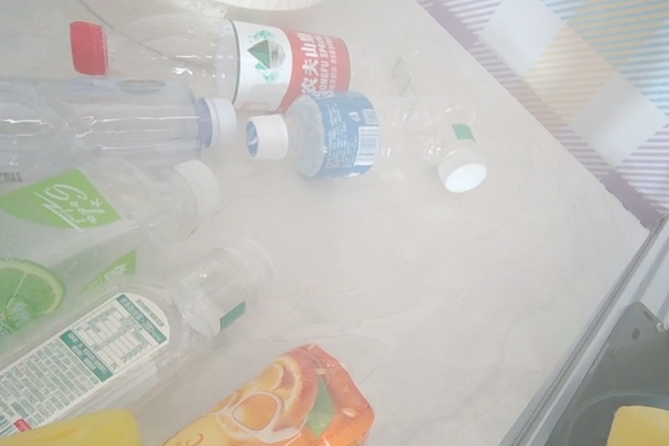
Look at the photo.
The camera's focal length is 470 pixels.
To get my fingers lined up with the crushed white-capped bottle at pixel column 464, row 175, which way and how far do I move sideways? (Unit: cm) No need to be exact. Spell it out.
Right: eight centimetres.

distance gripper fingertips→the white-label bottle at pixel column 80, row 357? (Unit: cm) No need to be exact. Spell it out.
Fifteen centimetres.

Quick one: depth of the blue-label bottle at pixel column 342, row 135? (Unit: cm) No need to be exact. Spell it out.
Thirty-three centimetres.

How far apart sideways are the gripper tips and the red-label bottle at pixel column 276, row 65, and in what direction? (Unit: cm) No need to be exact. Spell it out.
Left: seven centimetres.

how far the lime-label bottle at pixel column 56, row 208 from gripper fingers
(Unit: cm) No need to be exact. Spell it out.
Twenty centimetres.

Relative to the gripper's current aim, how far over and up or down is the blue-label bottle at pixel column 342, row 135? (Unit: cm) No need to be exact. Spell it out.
Left: two centimetres, then up: one centimetre.

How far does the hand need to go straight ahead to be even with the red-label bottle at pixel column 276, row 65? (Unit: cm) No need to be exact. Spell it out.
Thirty centimetres.

